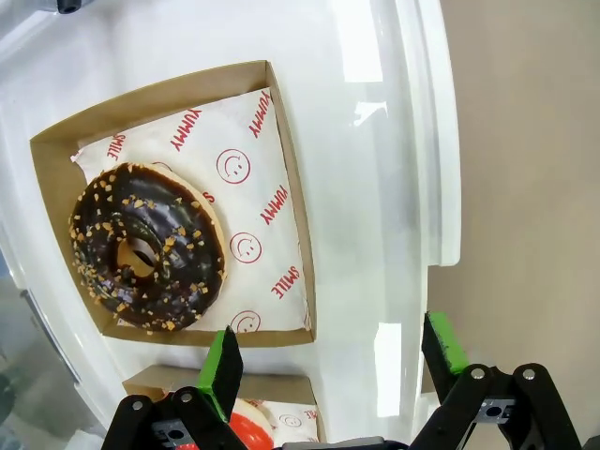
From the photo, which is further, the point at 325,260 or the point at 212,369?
the point at 325,260

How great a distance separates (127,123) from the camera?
155mm

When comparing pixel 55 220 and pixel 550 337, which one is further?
pixel 550 337

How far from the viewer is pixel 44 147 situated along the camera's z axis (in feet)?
0.483

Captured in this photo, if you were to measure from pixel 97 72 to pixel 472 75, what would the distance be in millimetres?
198

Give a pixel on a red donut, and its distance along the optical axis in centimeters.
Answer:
[258,426], 21.0 centimeters

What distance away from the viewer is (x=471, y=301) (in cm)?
18.5

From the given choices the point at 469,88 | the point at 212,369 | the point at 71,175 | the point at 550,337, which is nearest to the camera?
the point at 212,369

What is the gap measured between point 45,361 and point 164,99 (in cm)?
26.2

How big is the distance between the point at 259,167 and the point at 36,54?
159 millimetres

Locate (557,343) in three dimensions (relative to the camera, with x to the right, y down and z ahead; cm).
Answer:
(19.3, 8.5, 19.1)

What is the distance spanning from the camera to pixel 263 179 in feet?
0.542

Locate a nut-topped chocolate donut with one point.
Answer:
[145, 249]

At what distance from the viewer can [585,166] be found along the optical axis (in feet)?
0.477

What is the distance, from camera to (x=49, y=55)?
0.142 metres

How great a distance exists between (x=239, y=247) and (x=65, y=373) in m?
0.232

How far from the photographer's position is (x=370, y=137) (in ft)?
0.498

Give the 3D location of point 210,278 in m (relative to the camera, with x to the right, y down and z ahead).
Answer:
(-0.044, 0.024, 0.162)

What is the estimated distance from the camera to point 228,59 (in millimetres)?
144
